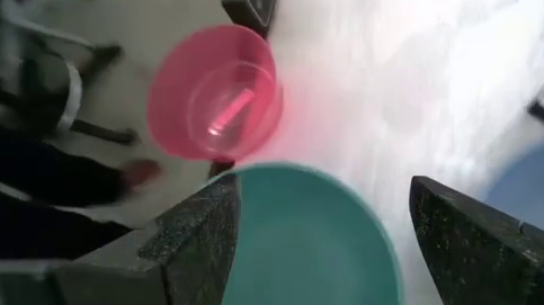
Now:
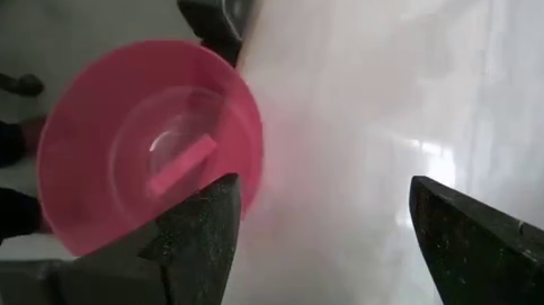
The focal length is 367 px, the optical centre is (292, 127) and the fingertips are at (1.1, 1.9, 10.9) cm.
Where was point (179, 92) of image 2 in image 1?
[227, 67]
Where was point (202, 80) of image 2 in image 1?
[242, 54]
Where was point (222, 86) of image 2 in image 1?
[257, 56]
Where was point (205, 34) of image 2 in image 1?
[240, 22]
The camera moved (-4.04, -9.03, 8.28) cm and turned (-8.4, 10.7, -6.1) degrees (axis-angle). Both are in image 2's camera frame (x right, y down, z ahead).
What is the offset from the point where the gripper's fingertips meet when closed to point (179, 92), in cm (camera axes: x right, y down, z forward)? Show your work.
Same point in image 1: (227, 67)
Lens distortion: small
Without the rotation = (227, 67) rotated by (8.4, -10.7, 6.1) degrees = (160, -6)
Shift in y = -6 - 92 = -98 px
Pixels from centre = -6 - 127 = -133 px
Depth = (focal length × move down - pixels from centre × move ahead) / shift = (367 × (-9.03) - (-133) × 8.28) / (-98) = (-3314.01 - (-1101.24)) / (-98) = -2212.77 / (-98) = 22.6 cm
Right of the camera = (x - centre x) × depth / focal length = (179 - 292) × 22.6 / 367 = -7.0 cm
Down from the camera = (y - centre y) × depth / focal length = (92 - 127) × 22.6 / 367 = -2.2 cm
Offset = (right, down, depth) - fingertips = (-7.0, -2.2, 22.6) - (1.1, 1.9, 10.9) = (-8.1, -4.1, 11.7) cm
Between the fingers? no
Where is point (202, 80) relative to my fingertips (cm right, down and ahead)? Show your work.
Same point in image 1: (242, 54)
Lens distortion: small
Without the rotation = (242, 54) rotated by (8.4, -10.7, 6.1) degrees = (178, -18)
Shift in y = -18 - 80 = -98 px
Pixels from centre = -18 - 127 = -145 px
Depth = (focal length × move down - pixels from centre × move ahead) / shift = (367 × (-9.03) - (-145) × 8.28) / (-98) = (-3314.01 - (-1200.6)) / (-98) = -2113.41 / (-98) = 21.6 cm
Right of the camera = (x - centre x) × depth / focal length = (202 - 292) × 21.6 / 367 = -5.3 cm
Down from the camera = (y - centre y) × depth / focal length = (80 - 127) × 21.6 / 367 = -2.8 cm
Offset = (right, down, depth) - fingertips = (-5.3, -2.8, 21.6) - (1.1, 1.9, 10.9) = (-6.4, -4.7, 10.7) cm
Between the fingers? no
